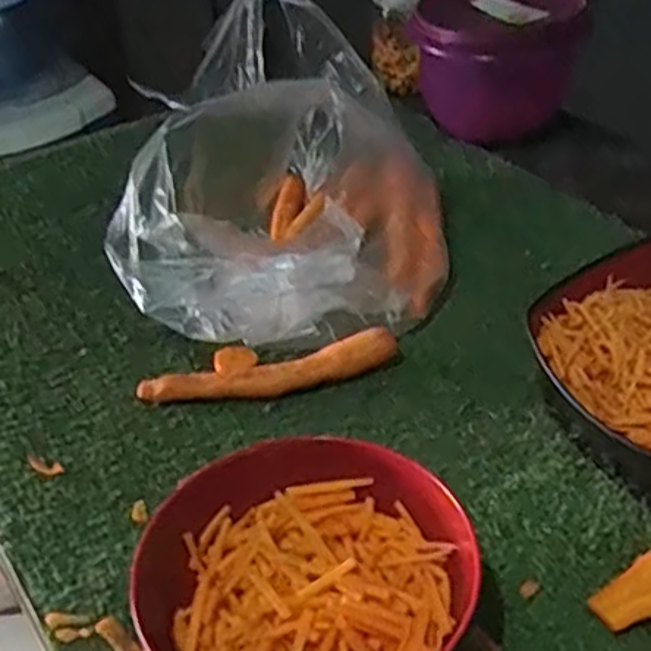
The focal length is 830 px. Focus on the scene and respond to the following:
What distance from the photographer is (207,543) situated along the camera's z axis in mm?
407

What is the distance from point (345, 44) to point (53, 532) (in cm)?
41.9

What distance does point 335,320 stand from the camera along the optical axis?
53.7 cm

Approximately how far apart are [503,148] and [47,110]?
3.096ft

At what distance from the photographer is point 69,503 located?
46.2cm

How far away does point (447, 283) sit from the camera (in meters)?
0.586

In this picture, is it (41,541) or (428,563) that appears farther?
(41,541)

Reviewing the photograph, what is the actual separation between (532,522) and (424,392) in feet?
0.377

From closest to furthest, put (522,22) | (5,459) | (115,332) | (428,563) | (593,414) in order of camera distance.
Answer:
(428,563) < (593,414) < (5,459) < (115,332) < (522,22)

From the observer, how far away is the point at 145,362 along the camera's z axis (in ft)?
1.795

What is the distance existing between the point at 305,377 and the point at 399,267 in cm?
11.9

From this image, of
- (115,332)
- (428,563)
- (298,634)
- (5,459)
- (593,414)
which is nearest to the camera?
(298,634)

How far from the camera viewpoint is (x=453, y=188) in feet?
2.326

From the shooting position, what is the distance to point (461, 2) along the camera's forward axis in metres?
0.724

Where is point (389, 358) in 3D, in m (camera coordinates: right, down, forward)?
(0.041, 0.021, 0.536)

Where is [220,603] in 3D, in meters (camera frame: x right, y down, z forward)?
(-0.047, 0.124, 0.378)

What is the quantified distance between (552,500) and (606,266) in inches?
5.97

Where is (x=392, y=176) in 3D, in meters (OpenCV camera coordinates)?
(0.051, -0.115, 0.642)

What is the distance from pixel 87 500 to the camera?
0.462m

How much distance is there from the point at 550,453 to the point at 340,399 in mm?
127

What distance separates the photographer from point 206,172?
56.7 centimetres

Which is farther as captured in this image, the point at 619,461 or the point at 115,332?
the point at 115,332

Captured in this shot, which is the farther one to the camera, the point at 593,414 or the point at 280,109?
the point at 280,109
